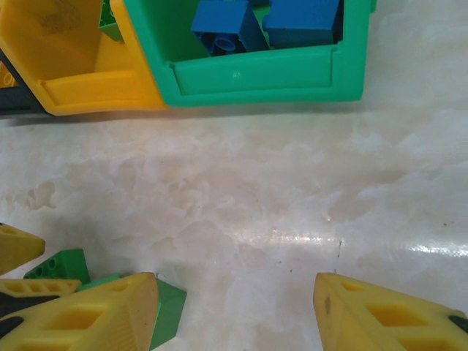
Question: whats the distance gripper tips -> the blue lego @ (224, 25)
[centimetres]
Answer: 13.6 cm

Question: whats the distance gripper tips -> the yellow-orange bin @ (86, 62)
[centimetres]
Answer: 25.4 cm

Question: whats the distance gripper tips -> the green brick @ (67, 265)
[centimetres]
Answer: 18.9 cm

